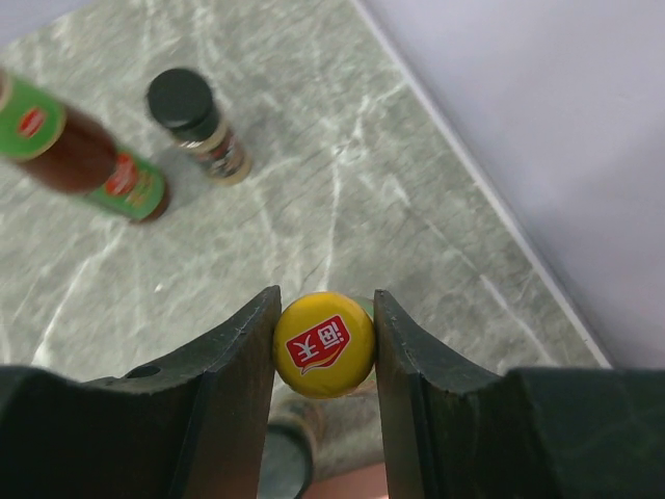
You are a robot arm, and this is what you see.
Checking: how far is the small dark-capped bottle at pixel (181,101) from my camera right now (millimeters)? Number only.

237

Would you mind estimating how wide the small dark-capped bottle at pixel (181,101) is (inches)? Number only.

1.4

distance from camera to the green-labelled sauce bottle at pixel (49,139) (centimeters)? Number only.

20.8

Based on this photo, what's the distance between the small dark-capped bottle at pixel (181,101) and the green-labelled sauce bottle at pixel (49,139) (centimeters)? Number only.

7.1

